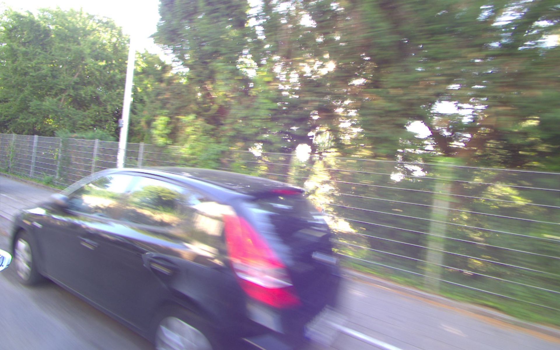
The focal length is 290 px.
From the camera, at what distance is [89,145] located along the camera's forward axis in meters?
10.2

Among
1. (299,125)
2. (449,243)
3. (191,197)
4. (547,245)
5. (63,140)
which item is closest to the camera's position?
(191,197)

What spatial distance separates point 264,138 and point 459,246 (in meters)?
3.86

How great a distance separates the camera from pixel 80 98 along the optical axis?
1359cm

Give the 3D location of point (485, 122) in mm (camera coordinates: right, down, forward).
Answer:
(3104, -877, 4375)

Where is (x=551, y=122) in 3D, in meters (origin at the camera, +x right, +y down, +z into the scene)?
(3.45, -0.74, 3.67)

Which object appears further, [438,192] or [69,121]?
[69,121]

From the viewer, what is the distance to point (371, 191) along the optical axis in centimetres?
546

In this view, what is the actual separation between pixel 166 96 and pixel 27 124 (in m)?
13.3

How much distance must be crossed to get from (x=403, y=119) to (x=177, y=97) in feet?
19.0

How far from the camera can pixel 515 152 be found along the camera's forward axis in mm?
5879

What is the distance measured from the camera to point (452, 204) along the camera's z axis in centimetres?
455

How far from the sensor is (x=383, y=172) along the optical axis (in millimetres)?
4978

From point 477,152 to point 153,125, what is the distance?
24.1 feet

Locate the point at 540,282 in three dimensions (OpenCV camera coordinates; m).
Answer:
(3.62, 1.33, 4.02)

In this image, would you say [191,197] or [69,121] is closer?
[191,197]

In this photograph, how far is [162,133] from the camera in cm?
755

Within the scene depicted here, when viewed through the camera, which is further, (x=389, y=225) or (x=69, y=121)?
(x=69, y=121)

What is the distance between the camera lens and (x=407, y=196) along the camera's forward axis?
15.7 ft

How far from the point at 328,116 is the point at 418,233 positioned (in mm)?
2672

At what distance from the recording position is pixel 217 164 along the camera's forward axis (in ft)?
21.5

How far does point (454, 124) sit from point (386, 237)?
7.05 feet

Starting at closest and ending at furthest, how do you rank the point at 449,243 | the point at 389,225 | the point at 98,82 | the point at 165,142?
1. the point at 449,243
2. the point at 389,225
3. the point at 165,142
4. the point at 98,82
